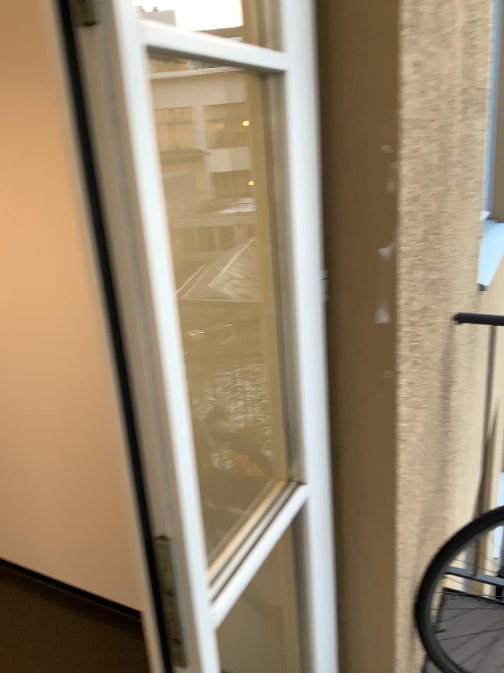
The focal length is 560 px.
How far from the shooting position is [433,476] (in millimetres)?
1693

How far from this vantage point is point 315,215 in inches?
41.0

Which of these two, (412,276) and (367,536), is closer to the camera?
(412,276)

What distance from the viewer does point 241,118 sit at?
1226 millimetres

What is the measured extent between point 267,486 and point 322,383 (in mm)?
409

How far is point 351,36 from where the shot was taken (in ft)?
3.25

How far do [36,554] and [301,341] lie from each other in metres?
1.76

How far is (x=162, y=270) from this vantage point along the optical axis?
648 millimetres

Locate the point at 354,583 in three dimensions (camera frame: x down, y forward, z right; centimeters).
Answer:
(62, 136, 25)

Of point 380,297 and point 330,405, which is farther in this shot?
point 330,405

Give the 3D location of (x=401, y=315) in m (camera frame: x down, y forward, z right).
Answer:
(-0.03, 1.12, 0.30)

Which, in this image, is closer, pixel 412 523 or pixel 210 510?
pixel 412 523

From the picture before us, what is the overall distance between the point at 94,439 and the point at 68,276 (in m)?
0.56

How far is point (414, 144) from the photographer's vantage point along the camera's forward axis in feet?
3.59

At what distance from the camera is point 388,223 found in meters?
1.06

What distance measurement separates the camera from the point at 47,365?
185cm

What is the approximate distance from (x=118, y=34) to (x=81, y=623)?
6.86 ft

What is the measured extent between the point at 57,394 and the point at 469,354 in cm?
162

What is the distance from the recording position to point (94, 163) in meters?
0.60

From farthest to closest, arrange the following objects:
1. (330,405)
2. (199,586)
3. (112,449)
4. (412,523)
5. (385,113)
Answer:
(112,449) > (412,523) > (330,405) > (385,113) > (199,586)

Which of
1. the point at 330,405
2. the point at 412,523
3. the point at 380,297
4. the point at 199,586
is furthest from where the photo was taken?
the point at 412,523

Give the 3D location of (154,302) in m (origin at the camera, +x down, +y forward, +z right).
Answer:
(-0.03, 0.65, -0.11)

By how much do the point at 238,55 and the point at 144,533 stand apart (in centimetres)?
67
